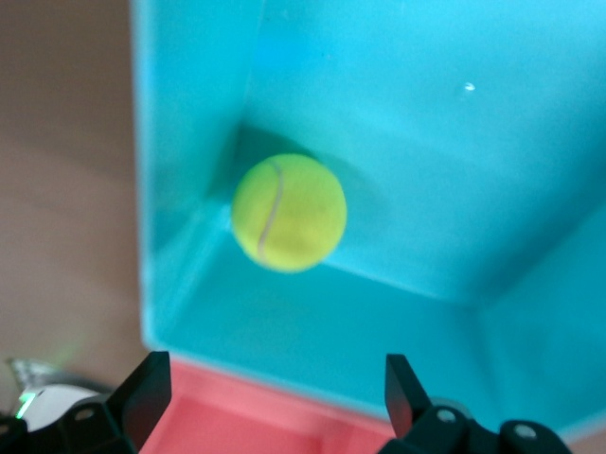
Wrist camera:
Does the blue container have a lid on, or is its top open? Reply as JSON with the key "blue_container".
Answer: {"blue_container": "open"}
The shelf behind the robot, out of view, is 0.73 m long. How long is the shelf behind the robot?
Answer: The shelf behind the robot is 0.73 m long.
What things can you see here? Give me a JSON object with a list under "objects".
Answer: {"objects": ["tennis ball", "blue container", "pink container", "black gripper fingers"]}
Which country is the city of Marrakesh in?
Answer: Morocco
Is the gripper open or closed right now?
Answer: The gripper is open.
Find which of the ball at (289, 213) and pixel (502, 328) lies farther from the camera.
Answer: Pixel (502, 328)
